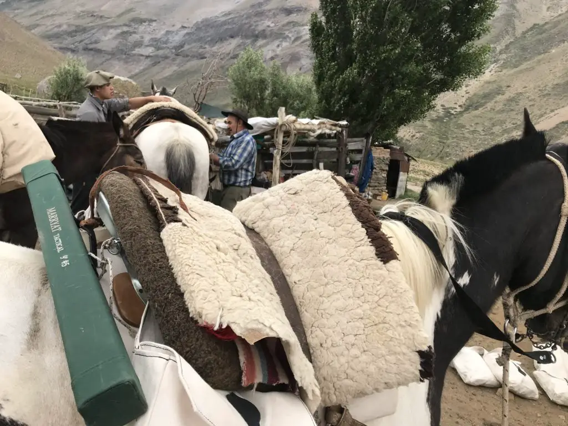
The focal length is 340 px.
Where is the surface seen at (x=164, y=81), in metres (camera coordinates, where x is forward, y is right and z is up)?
(58.84, -20.46, 22.46)

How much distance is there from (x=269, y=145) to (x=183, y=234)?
21.4 ft

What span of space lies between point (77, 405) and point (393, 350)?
2.51 feet

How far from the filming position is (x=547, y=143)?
144 cm

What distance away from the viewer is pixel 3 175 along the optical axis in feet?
6.65

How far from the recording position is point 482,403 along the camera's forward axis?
314cm

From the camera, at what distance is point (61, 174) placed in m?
3.67

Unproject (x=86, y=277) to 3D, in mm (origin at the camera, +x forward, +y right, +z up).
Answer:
(787, -452, -147)

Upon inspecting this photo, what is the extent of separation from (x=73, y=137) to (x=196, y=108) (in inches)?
128

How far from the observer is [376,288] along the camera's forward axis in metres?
1.01

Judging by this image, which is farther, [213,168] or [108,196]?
[213,168]

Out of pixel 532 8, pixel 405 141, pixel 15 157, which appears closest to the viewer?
pixel 15 157

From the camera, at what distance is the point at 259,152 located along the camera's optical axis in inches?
296

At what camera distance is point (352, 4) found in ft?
38.7

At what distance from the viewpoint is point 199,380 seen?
704 mm

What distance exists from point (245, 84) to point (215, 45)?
55.1m

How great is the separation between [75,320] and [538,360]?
1.94 meters

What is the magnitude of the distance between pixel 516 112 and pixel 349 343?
38.2m

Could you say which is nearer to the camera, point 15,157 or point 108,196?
point 108,196

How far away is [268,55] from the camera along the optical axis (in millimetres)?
60750

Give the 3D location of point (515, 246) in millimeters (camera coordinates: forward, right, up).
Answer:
(1359, 914, -131)

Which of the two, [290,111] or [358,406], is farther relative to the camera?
[290,111]

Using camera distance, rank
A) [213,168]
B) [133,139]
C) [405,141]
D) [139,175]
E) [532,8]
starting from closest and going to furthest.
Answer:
[139,175] → [133,139] → [213,168] → [405,141] → [532,8]
